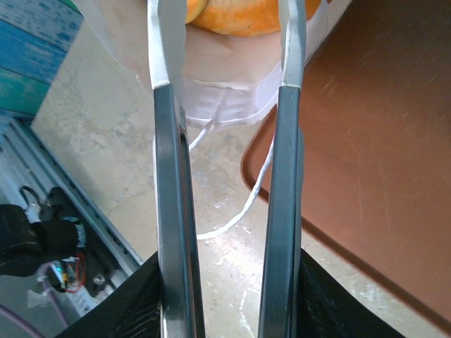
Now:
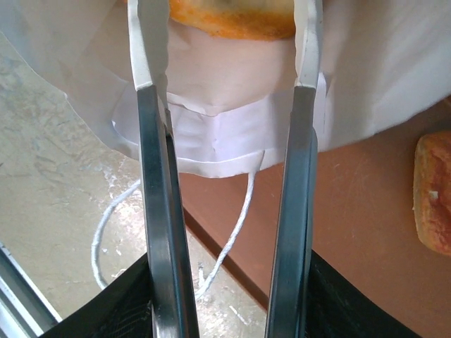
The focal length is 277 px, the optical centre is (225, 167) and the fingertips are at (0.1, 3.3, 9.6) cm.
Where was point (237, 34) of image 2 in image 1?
[265, 24]
